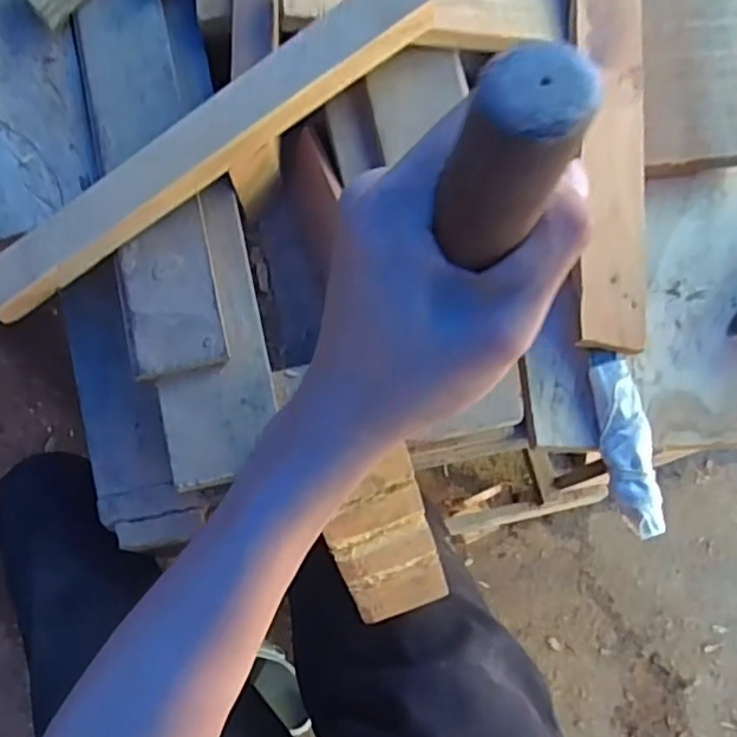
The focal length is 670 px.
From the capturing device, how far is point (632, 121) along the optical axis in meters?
0.547

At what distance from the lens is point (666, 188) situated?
1.919 feet

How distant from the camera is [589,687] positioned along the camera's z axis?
1057 mm

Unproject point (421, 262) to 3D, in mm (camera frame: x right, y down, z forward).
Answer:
(14, -31, 235)

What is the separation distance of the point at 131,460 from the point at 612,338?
13.97 inches

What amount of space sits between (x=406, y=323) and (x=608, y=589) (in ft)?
3.315

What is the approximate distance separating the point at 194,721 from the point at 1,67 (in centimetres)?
50.4

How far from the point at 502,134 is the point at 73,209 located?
0.372 metres

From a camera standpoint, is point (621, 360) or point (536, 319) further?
point (621, 360)

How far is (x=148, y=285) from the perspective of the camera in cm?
47.0

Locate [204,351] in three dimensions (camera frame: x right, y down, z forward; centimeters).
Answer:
(-11.4, -1.0, 46.0)

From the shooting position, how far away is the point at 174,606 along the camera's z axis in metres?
0.280

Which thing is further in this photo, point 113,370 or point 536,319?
point 113,370

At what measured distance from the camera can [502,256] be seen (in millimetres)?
233

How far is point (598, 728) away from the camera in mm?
1037

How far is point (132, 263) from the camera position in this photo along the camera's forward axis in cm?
47.4

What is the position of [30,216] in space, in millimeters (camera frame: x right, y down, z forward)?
(-253, -111, 494)

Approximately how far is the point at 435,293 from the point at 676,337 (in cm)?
36.5

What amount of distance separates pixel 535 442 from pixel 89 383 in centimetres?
34.3

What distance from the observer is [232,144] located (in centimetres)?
47.0
